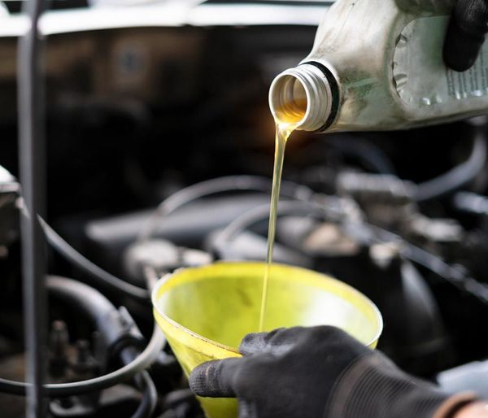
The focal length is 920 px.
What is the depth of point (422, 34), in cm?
59.1
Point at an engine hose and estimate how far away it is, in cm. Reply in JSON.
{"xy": [91, 266], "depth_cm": 70.8}
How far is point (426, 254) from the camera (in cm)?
96.7
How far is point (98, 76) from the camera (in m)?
1.019
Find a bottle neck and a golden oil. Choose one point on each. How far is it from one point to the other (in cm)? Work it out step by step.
Bottle neck: at (302, 97), depth ≈ 59.3 cm
Golden oil: at (283, 132), depth ≈ 60.6 cm
Offset across the image ≈ 2.4 cm
Depth offset = 60.6 − 59.3 = 1.3 cm
Straight-line distance = √(offset across the image² + depth offset²) = √(2.4² + 1.3²) = 2.7 cm
